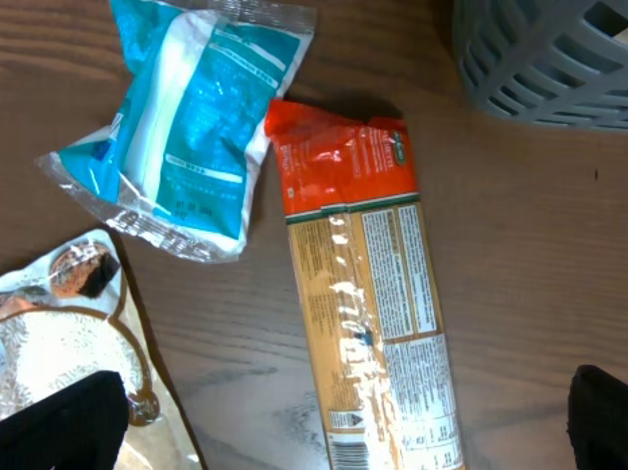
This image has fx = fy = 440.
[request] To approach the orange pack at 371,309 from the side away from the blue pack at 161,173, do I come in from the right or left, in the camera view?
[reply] right
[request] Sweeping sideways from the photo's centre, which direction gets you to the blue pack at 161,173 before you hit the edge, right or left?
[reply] left
